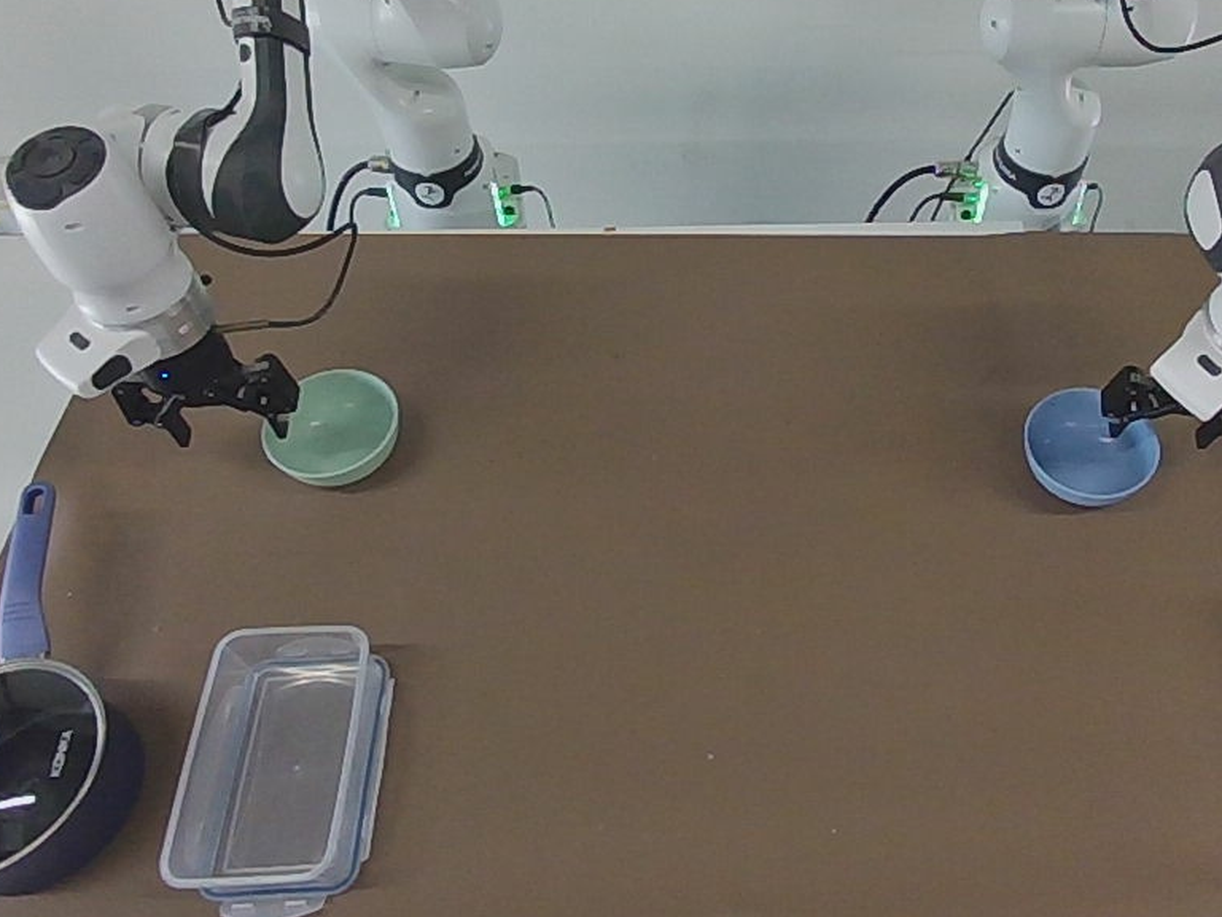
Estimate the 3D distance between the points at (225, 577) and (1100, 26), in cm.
110.9
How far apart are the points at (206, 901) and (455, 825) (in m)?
0.20
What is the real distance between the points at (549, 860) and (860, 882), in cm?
25.9
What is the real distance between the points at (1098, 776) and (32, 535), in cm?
97.2
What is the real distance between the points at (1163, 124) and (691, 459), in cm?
137.6
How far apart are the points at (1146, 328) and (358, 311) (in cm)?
94.0
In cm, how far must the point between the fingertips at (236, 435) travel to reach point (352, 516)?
13.6
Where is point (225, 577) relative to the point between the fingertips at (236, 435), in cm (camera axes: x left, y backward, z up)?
0.7, 0.7, -13.9
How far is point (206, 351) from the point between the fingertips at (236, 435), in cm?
15.7
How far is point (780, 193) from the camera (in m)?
2.02
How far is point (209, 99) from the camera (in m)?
0.75
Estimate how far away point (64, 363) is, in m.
0.77
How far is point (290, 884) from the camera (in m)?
0.79
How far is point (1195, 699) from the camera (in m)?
0.90
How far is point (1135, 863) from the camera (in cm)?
82.1
